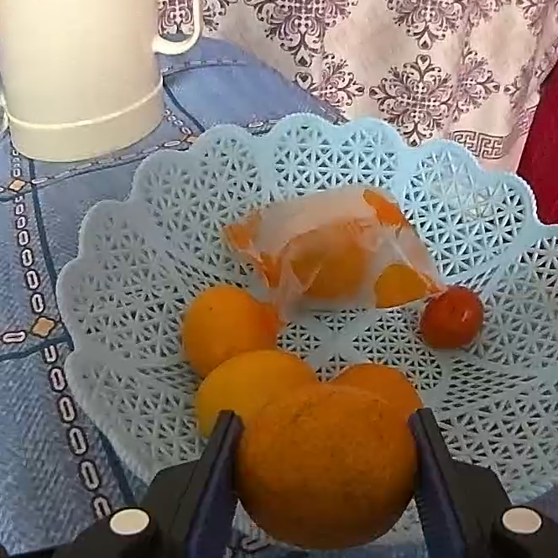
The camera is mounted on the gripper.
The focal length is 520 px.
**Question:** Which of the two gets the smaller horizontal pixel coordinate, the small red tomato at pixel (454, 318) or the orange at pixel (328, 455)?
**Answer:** The orange.

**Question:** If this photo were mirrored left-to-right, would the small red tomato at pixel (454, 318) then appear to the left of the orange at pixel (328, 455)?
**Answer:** Yes.

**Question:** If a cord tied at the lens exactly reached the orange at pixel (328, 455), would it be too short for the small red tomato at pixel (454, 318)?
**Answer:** Yes.

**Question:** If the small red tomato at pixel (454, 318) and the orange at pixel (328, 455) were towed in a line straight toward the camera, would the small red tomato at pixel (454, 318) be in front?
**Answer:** No.

